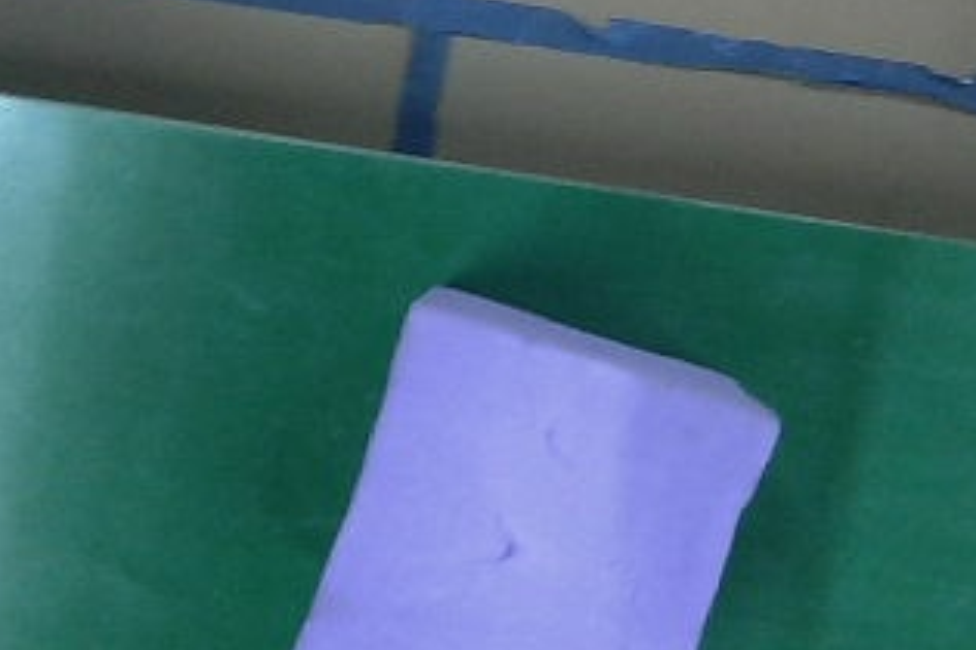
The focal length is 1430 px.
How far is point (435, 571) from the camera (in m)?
0.244
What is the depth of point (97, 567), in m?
0.272
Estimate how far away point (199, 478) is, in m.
0.274
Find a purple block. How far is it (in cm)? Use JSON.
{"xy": [556, 475], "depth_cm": 24.4}
